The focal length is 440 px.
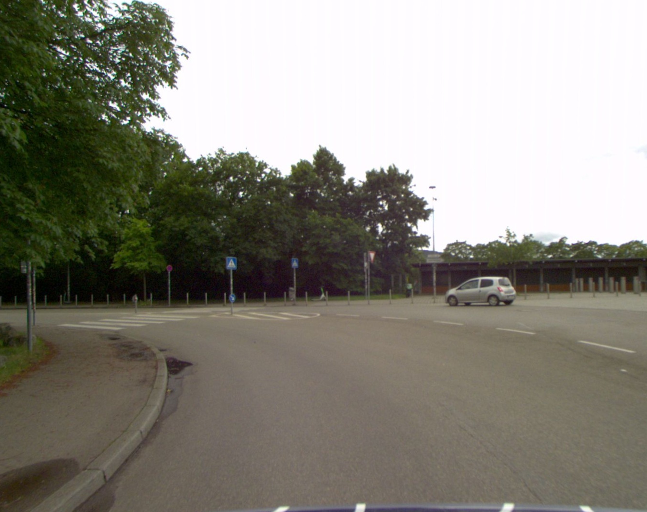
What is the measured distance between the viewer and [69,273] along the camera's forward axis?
48876 mm

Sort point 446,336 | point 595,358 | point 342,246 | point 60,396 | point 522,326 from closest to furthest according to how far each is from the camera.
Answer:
1. point 60,396
2. point 595,358
3. point 446,336
4. point 522,326
5. point 342,246

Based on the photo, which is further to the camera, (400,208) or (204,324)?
(400,208)

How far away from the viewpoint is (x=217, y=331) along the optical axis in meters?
16.7

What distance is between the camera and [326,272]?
38.7 m

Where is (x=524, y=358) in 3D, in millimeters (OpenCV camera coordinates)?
(3910, 1969, 8046)

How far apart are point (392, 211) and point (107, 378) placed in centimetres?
3674

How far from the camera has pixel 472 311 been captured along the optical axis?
721 inches

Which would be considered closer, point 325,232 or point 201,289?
point 325,232

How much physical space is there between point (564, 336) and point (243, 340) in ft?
29.8

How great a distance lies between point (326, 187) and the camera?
41759mm

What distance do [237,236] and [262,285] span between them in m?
10.7

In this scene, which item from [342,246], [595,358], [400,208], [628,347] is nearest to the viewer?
[595,358]

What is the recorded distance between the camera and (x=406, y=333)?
1255 cm

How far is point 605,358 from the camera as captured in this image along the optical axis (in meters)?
7.46

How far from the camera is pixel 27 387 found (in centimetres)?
756

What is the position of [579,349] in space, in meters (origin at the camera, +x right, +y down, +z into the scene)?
(5.33, 1.92, 8.51)

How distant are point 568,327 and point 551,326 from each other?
1.51 feet

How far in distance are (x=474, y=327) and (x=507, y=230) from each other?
23.9 metres

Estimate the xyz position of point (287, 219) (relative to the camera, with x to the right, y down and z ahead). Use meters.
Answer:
(-2.77, -2.98, 36.90)

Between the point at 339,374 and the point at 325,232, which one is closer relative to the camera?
the point at 339,374

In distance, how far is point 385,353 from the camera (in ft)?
31.3

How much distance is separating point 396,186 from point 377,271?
8.42 metres
